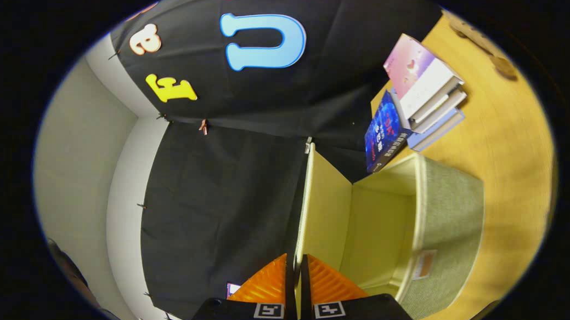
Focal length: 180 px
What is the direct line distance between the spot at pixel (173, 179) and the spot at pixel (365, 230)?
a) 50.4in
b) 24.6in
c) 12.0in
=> a
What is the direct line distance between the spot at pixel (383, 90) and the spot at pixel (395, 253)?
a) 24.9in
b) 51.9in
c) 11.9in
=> a
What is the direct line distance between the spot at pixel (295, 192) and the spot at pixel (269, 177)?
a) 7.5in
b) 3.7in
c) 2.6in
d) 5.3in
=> a
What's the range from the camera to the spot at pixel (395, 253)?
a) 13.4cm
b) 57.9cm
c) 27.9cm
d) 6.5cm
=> c
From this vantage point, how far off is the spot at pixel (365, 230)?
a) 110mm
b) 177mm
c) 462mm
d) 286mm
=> d
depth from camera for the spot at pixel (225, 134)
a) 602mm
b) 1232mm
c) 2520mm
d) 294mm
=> b
